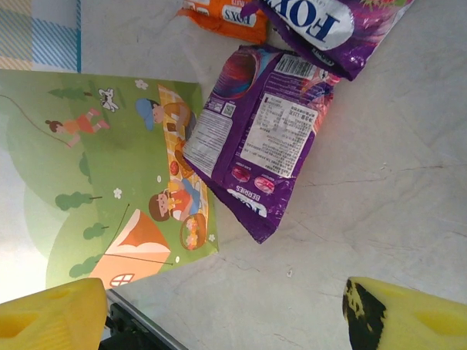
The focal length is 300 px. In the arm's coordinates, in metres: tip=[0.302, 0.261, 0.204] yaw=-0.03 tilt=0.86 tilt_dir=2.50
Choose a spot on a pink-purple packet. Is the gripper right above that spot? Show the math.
Pink-purple packet: pixel (338, 25)
Where the gripper would land: (394, 221)
Gap right in the image ≈ -0.026 m
Gap up in the image ≈ 0.147 m
Image right, in the arm's axes = (cos(yaw), sin(yaw)) = (cos(-0.03), sin(-0.03)) = (1.000, -0.030)
Image up, in the arm's axes = (-sin(yaw), cos(yaw)) = (0.030, 1.000)
Move = gap right × image right + gap up × image up = -0.026 × (1.000, -0.030) + 0.147 × (0.030, 1.000) = (-0.022, 0.148) m
Goal = tip + move = (0.302, 0.261) + (-0.022, 0.148) = (0.280, 0.409) m
Distance to move = √((-0.022)² + 0.148²) = 0.150 m
Lined up (within 0.02 m)? 0.150 ≥ 0.02, so no
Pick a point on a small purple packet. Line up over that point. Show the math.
Small purple packet: pixel (265, 140)
Where the gripper would land: (394, 221)
Gap right in the image ≈ -0.089 m
Gap up in the image ≈ 0.066 m
Image right, in the arm's axes = (cos(yaw), sin(yaw)) = (cos(-0.03), sin(-0.03)) = (1.000, -0.030)
Image up, in the arm's axes = (-sin(yaw), cos(yaw)) = (0.030, 1.000)
Move = gap right × image right + gap up × image up = -0.089 × (1.000, -0.030) + 0.066 × (0.030, 1.000) = (-0.087, 0.069) m
Goal = tip + move = (0.302, 0.261) + (-0.087, 0.069) = (0.215, 0.330) m
Distance to move = √((-0.087)² + 0.069²) = 0.111 m
Lined up before moving (within 0.02 m)? 0.111 ≥ 0.02, so no
